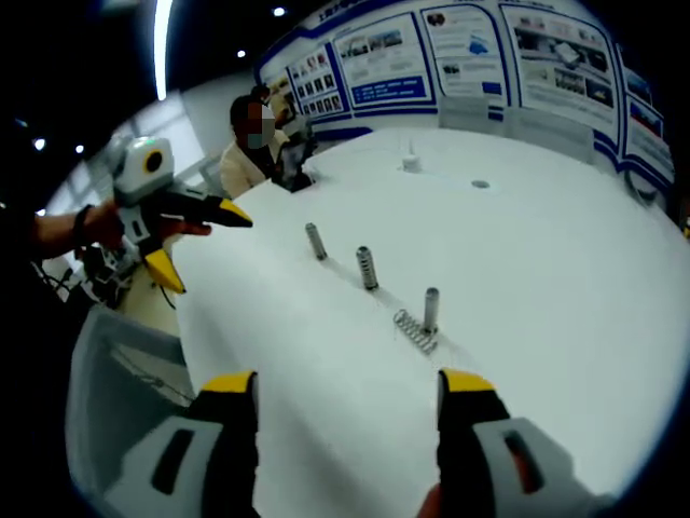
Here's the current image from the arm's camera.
### Tell me how far it is between the person near <243, 162> and point <426, 231>.
0.938 m

### Out of the person near <243, 162> and point <318, 291>, which is closer in?
point <318, 291>

### Quick one: point <426, 231> or point <455, 342>, which is farther out from the camera?
point <426, 231>

### Distance of point <343, 356> from the lens?
0.210 m

### Out of point <228, 340> and point <330, 178>, which one is the farther away?
point <330, 178>

